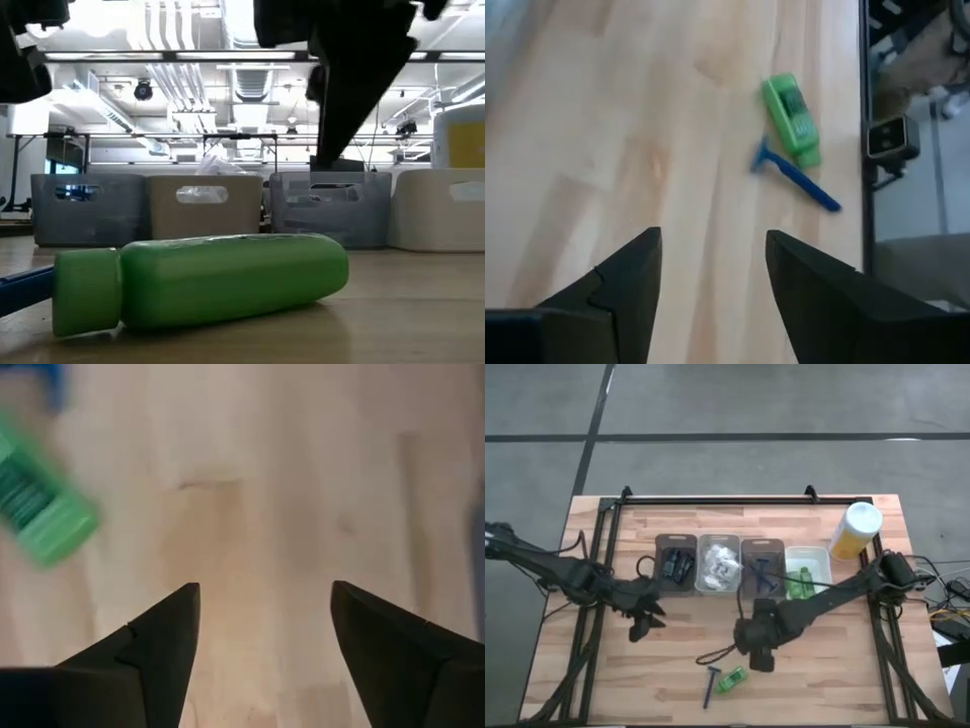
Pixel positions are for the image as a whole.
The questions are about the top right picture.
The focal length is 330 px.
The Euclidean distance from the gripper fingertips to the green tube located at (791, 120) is 25.2cm.
